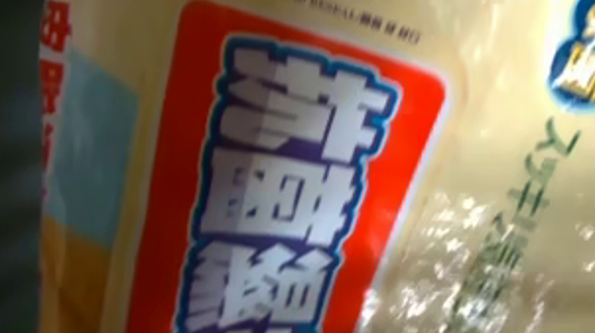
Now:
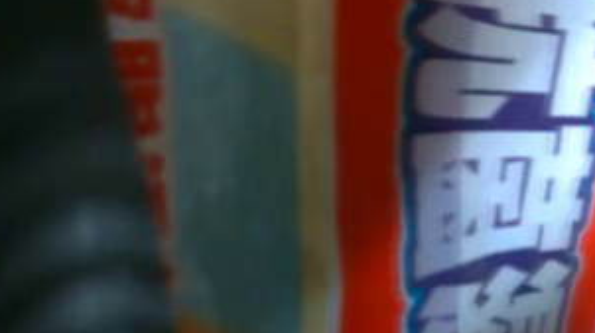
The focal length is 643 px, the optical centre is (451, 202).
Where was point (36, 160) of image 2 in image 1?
[13, 172]
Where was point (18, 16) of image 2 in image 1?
[4, 72]
